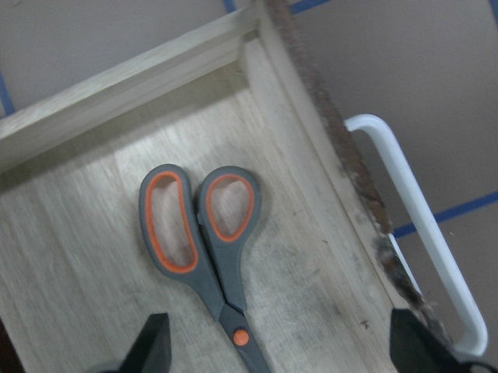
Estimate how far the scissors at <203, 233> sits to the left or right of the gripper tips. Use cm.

4.3 cm to the left

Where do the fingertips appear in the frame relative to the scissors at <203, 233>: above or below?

below

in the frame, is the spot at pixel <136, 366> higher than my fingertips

no

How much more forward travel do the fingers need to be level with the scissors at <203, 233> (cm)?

~7.5 cm

